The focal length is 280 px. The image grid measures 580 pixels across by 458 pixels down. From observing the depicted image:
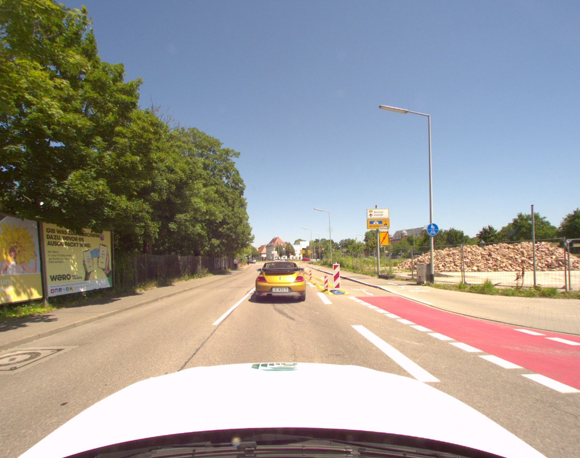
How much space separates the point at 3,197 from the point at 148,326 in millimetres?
6054

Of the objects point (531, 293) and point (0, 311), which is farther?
point (531, 293)

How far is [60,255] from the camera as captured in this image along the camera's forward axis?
9.77 meters

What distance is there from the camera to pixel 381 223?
805 inches

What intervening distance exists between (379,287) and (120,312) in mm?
11539

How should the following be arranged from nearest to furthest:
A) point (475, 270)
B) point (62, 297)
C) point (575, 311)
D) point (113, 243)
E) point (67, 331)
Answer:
point (67, 331) < point (575, 311) < point (62, 297) < point (113, 243) < point (475, 270)

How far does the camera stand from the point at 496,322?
22.7ft

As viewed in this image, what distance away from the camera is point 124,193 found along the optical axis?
11.6 meters

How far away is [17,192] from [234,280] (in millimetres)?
14652

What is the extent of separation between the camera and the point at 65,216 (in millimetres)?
8886

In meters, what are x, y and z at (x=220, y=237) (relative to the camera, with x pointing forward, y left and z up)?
(31.31, 7.89, -1.01)

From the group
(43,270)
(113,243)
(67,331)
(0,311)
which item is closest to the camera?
(67,331)

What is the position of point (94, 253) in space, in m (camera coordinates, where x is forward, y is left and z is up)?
(11.51, 8.39, -1.05)

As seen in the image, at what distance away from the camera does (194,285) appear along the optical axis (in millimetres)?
17053

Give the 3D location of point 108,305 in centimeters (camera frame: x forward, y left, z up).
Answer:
(939, 643, -267)

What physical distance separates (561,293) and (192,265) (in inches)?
914

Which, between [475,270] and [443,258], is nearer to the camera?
[475,270]

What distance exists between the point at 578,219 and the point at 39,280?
91373 millimetres

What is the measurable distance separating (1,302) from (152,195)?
6.45 meters

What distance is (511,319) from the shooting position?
23.7 feet

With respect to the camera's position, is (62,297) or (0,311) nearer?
(0,311)

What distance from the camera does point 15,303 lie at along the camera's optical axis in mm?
7918

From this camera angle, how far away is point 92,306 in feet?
29.8
